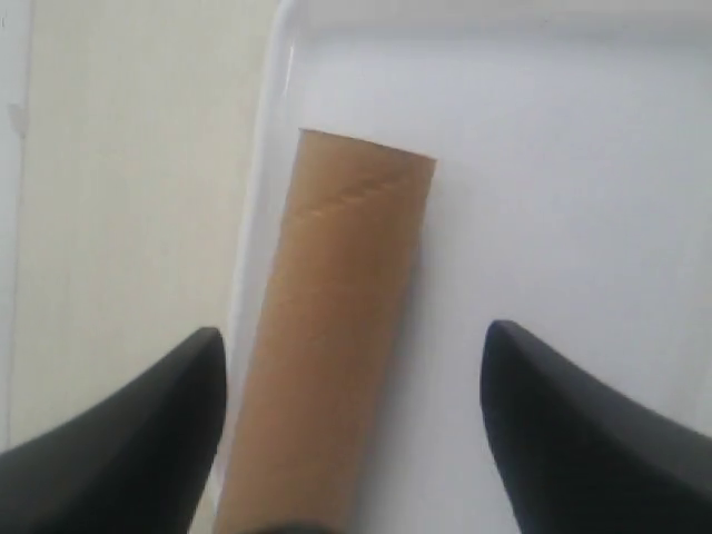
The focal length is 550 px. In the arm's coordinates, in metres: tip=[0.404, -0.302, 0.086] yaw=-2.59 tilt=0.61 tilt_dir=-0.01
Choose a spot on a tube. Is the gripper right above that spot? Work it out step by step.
Tube: pixel (333, 333)
Where the gripper would land: (493, 315)
Error right in the picture ~ -0.029 m
Error up in the picture ~ 0.003 m
Picture right, in the arm's axes = (cos(yaw), sin(yaw)) = (cos(-2.59), sin(-2.59)) = (-0.852, -0.524)
Picture up, in the arm's axes = (-sin(yaw), cos(yaw)) = (0.524, -0.852)
Move = error right * picture right + error up * picture up = -0.029 * (-0.852, -0.524) + 0.003 * (0.524, -0.852) = (0.026, 0.013) m
New position = tip + move = (0.404, -0.302) + (0.026, 0.013) = (0.430, -0.289) m
Length of the move = sqrt(0.026**2 + 0.013**2) = 0.029 m
Lined up (within 0.02 m)? 0.029 >= 0.02, so no
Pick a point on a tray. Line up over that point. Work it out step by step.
Tray: pixel (535, 168)
Where the gripper would land: (493, 315)
Error right in the picture ~ 0.013 m
Error up in the picture ~ 0.054 m
Picture right, in the arm's axes = (cos(yaw), sin(yaw)) = (cos(-2.59), sin(-2.59)) = (-0.852, -0.524)
Picture up, in the arm's axes = (-sin(yaw), cos(yaw)) = (0.524, -0.852)
Move = error right * picture right + error up * picture up = 0.013 * (-0.852, -0.524) + 0.054 * (0.524, -0.852) = (0.017, -0.053) m
New position = tip + move = (0.404, -0.302) + (0.017, -0.053) = (0.421, -0.355) m
Length of the move = sqrt(0.017**2 + (-0.053)**2) = 0.056 m
Already lined up (within 0.02 m)? 0.056 >= 0.02, so no
